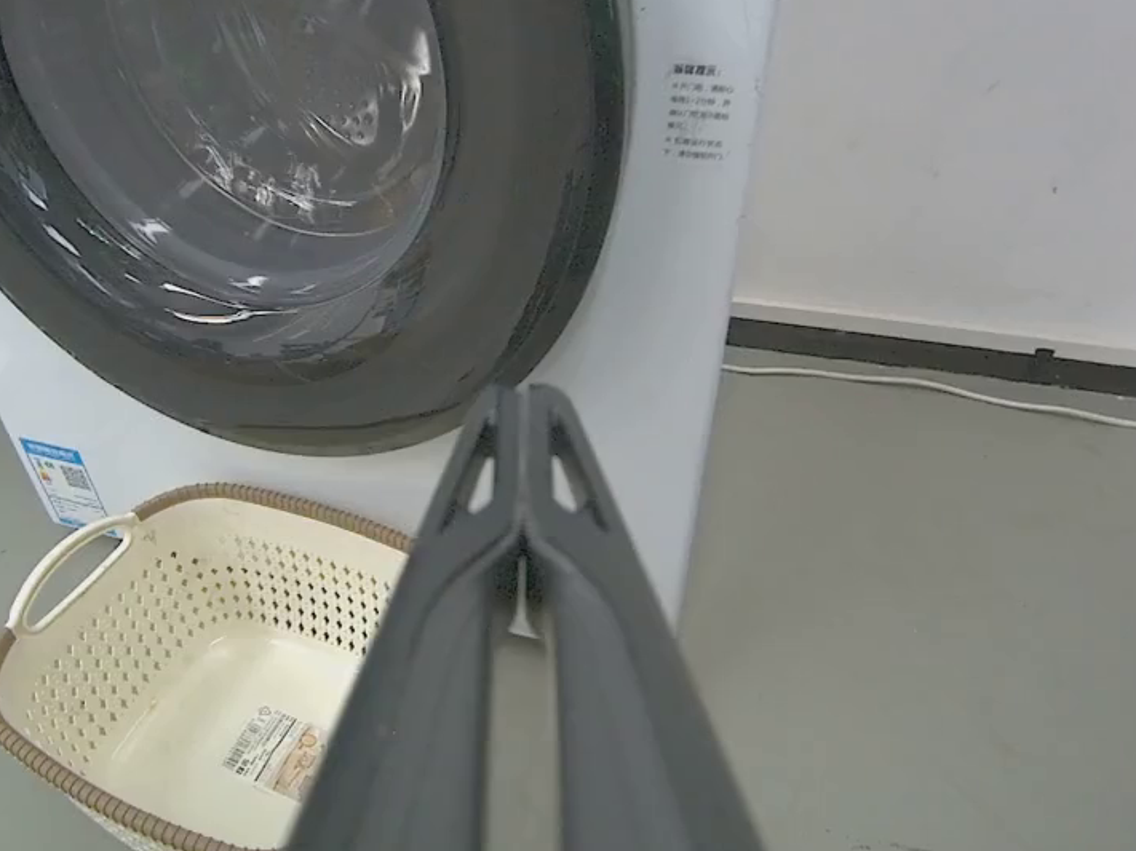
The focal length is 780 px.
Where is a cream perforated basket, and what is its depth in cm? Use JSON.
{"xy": [162, 695], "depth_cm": 64.3}
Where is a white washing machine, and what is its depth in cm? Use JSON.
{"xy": [304, 53], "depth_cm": 46.6}
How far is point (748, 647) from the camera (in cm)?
68.2
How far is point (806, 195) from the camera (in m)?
0.919
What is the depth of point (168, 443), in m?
0.648
